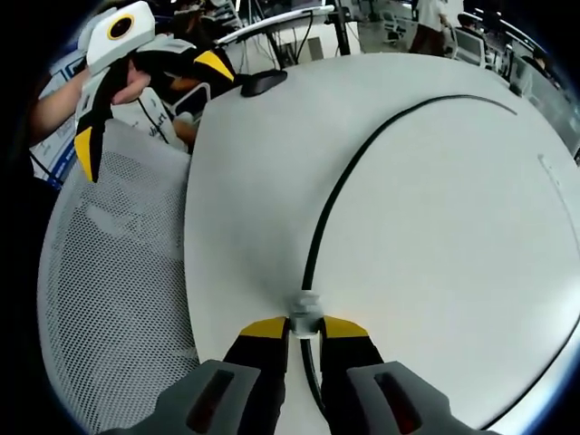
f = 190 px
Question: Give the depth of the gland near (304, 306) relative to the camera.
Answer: I'd say 10.9cm.

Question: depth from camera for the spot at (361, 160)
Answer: Maybe 17.0cm.

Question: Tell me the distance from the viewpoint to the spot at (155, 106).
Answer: About 45.7cm.

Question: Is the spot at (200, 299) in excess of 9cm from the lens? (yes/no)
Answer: Yes.

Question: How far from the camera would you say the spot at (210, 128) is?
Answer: Maybe 27.9cm.

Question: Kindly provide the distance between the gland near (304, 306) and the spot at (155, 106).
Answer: 79.4cm or so.

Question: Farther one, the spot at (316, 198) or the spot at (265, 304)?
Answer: My answer is the spot at (316, 198).

